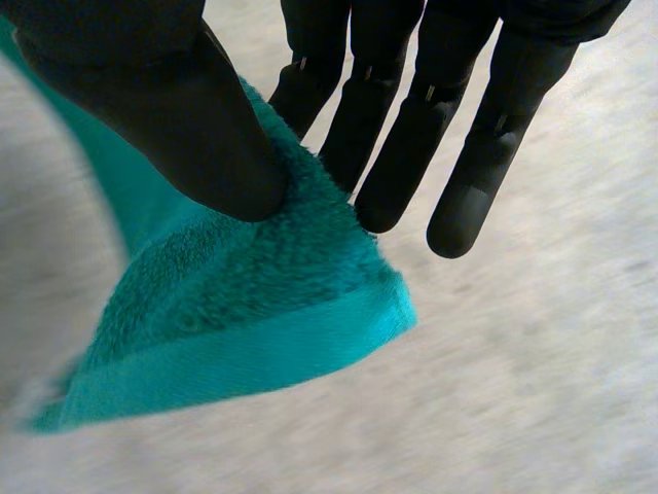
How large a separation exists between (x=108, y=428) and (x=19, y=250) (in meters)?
0.25

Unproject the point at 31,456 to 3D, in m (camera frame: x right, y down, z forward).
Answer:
(-0.325, 0.235, 0.443)

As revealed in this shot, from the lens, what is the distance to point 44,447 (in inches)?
17.56

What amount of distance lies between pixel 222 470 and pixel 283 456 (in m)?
0.07

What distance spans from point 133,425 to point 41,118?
420mm

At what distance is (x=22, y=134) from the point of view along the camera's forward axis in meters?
0.54

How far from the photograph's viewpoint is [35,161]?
1.731 feet

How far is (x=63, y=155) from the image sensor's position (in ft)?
1.75

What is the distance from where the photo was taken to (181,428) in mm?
461

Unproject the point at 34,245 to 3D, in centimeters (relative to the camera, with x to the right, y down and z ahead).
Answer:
(-36.3, 0.2, 50.1)

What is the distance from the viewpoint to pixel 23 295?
1.589ft

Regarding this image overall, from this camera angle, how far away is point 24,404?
0.46m

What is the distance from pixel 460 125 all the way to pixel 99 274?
1.746ft

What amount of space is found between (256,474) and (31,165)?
0.48 meters

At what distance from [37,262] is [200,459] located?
1.018 feet

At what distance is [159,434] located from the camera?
457 mm

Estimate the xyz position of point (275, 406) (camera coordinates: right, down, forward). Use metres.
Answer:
(-0.059, 0.191, 0.475)

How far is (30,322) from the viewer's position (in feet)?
1.57
